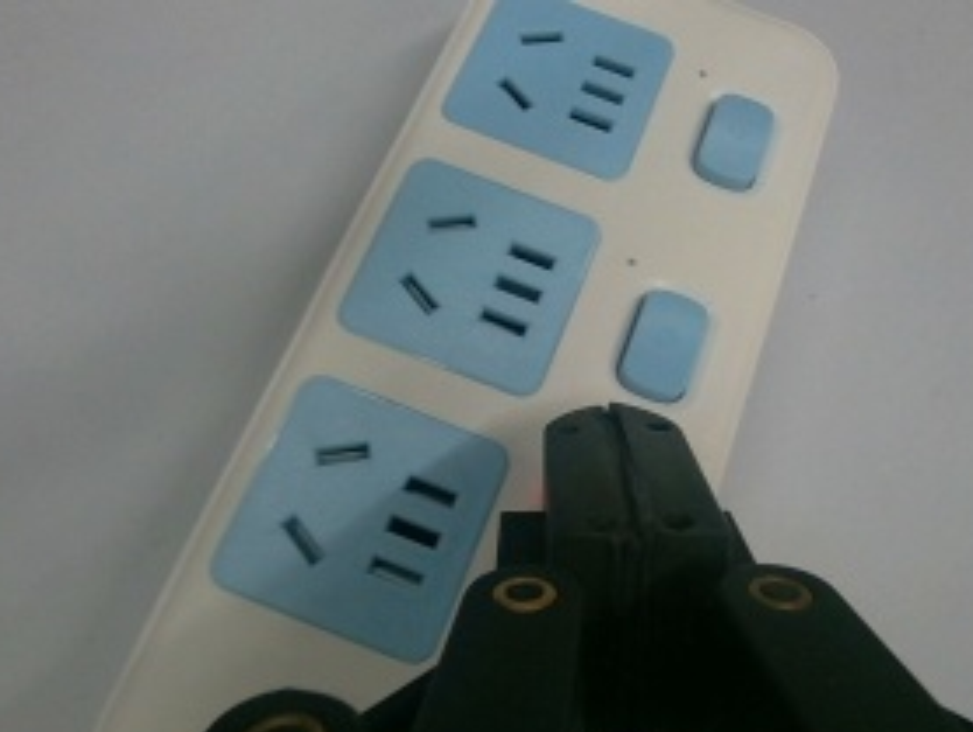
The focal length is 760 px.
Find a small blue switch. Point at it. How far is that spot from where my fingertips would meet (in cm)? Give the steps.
Where the fingertips would meet: pixel (600, 471), depth ≈ 11.4 cm
Small blue switch: pixel (673, 323), depth ≈ 12.6 cm
Ahead = object depth - fingertip depth = 12.6 - 11.4 = 1.2 cm
Right of the fingertips ≈ 1.3 cm
Down from the fingertips ≈ -2.3 cm
Straight-line distance = √(ahead² + right² + down²) = √(1.2² + 1.3² + (-2.3)²) = 2.9 cm
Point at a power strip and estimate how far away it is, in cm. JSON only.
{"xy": [554, 278], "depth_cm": 12.6}
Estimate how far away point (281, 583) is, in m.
0.11
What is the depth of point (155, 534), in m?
0.14
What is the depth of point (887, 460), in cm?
15.4
